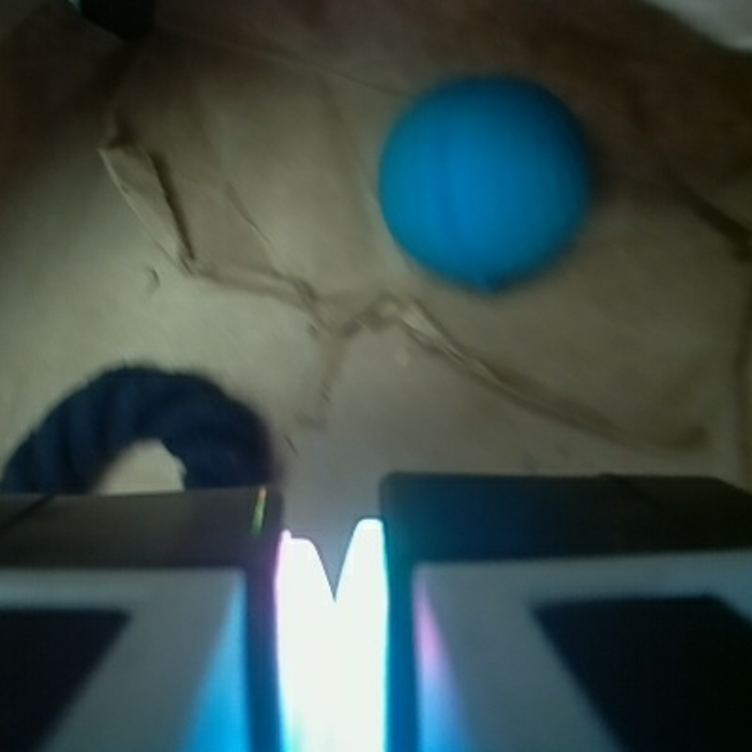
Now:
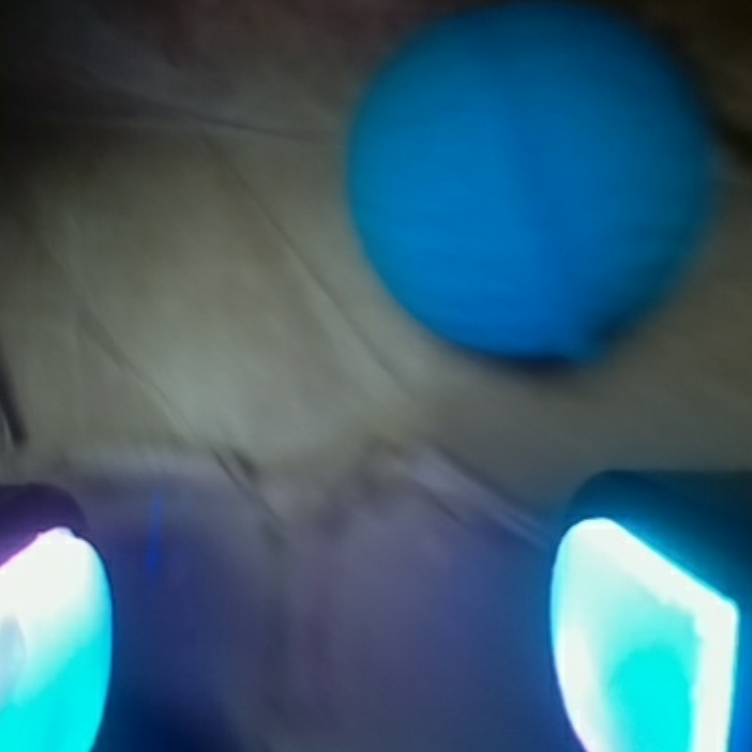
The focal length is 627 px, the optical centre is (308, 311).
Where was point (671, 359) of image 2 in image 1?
[567, 285]
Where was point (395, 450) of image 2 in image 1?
[395, 301]
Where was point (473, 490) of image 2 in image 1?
[433, 332]
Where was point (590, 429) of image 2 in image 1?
[507, 314]
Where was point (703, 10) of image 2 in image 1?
[655, 79]
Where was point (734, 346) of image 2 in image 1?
[607, 286]
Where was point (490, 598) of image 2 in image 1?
[427, 389]
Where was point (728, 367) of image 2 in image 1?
[598, 297]
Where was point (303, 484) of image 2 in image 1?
[339, 309]
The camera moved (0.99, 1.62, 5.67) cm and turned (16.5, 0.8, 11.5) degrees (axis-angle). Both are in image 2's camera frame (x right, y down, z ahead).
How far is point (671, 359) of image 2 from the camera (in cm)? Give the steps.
In image 1: (567, 285)
Lens distortion: too large to triangulate
Estimated depth ≈ 8.1 cm
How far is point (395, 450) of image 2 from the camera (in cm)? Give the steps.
In image 1: (395, 301)
Lens distortion: small
Corrected for the turn = (395, 301) rotated by (-16.5, -0.8, -11.5) degrees = (404, 467)
Parallax in y = 467 - 450 = 17 px
Pixels from centre = 467 - 311 = 156 px
Depth = (focal length · move down - pixels from centre · move ahead) / parallax = (627 · 1.62 - 156 · 5.67) / 17 = (1015.74 - 884.52) / 17 = 131.22 / 17 = 7.7 cm
